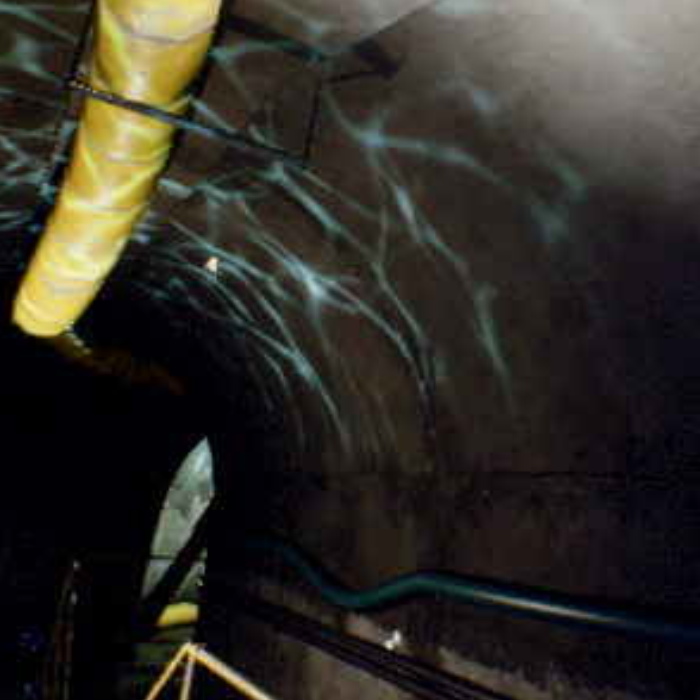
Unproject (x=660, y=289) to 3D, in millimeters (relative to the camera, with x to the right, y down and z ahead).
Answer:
(1380, -271, 3230)

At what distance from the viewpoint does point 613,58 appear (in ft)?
8.87

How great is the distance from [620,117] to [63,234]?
9.74 feet

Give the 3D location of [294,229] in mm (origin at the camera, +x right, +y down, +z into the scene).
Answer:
(-345, -805, 4982)

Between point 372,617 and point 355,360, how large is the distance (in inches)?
68.0

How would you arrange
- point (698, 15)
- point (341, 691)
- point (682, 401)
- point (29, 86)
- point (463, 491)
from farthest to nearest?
point (341, 691) > point (463, 491) > point (29, 86) > point (682, 401) > point (698, 15)

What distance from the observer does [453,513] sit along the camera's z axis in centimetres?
471

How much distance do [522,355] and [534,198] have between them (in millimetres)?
876

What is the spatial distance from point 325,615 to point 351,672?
61 centimetres

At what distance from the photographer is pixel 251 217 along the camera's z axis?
515 cm

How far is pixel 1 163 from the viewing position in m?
5.00

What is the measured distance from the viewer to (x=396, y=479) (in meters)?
5.36

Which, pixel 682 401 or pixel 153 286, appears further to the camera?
pixel 153 286

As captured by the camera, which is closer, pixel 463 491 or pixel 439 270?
pixel 439 270

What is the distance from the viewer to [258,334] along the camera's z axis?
22.1ft

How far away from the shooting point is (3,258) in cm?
737

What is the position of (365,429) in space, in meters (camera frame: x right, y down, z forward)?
(0.14, 0.55, 5.71)

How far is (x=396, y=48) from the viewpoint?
10.2 feet

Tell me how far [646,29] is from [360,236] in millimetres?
2260

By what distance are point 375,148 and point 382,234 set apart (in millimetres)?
681

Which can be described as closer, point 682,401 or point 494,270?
point 682,401

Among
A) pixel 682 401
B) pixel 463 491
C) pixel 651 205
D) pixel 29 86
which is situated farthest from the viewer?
pixel 463 491

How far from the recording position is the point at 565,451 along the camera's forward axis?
3.80 metres
